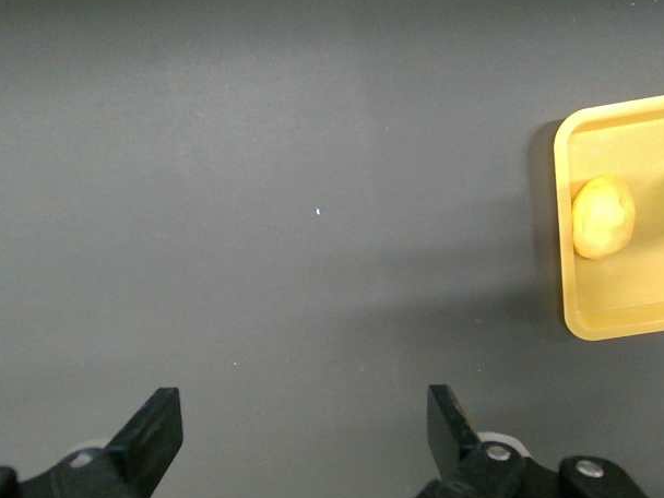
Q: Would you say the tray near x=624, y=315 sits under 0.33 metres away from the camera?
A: no
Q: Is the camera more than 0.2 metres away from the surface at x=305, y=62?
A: yes
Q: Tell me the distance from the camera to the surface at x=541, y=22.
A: 0.458 metres
